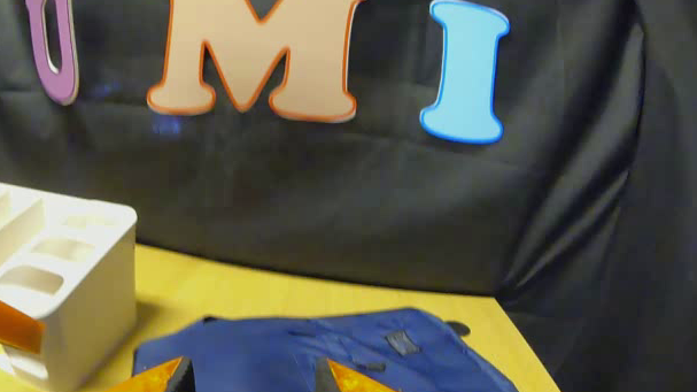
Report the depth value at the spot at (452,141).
About 67.1 cm
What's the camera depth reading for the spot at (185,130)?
About 60.1 cm
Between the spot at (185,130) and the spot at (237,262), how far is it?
About 30.9 cm
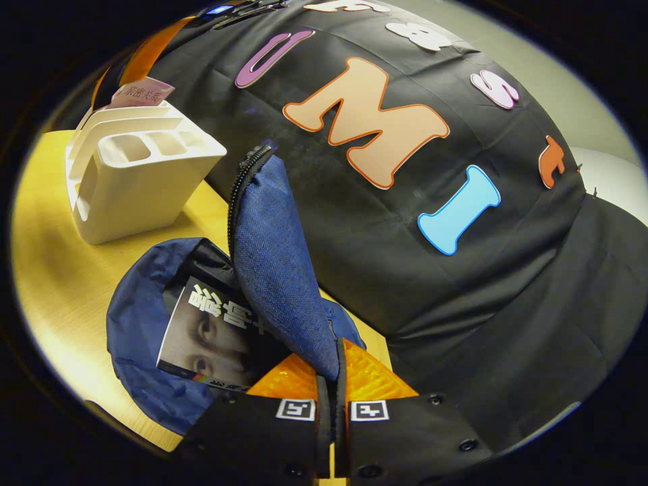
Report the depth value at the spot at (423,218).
About 55.0 cm
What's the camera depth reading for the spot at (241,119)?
About 51.4 cm
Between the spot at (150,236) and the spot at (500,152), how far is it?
About 93.8 cm
